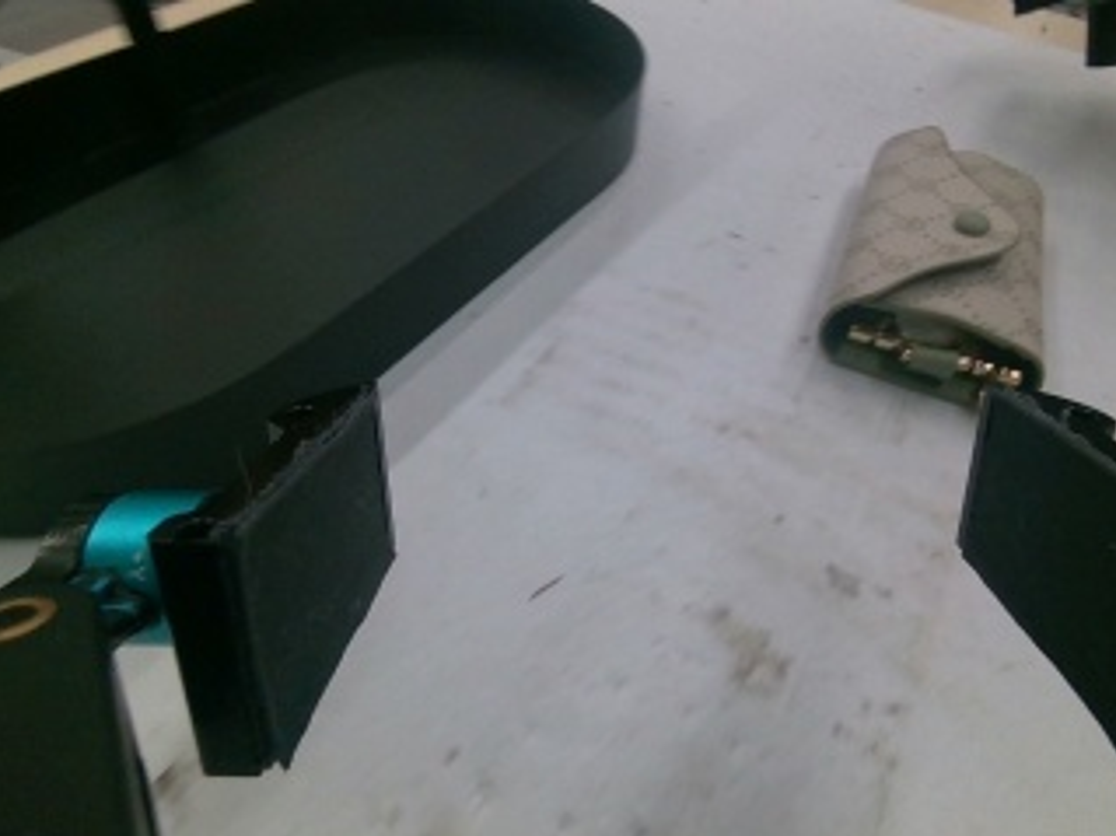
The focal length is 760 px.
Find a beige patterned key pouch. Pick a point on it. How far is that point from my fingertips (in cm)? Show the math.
Where the fingertips would meet: at (673, 470), depth: about 11.4 cm
Beige patterned key pouch: at (932, 323), depth: about 21.3 cm
Ahead = object depth - fingertip depth = 21.3 - 11.4 = 9.9 cm
Right of the fingertips: about 8.1 cm
Down from the fingertips: about -3.5 cm
Total distance = sqrt(ahead^2 + right^2 + down^2) = sqrt(9.9^2 + 8.1^2 + (-3.5)^2) = 13.3 cm
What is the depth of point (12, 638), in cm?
6.1
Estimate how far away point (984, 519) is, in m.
0.100
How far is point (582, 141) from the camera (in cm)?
24.8
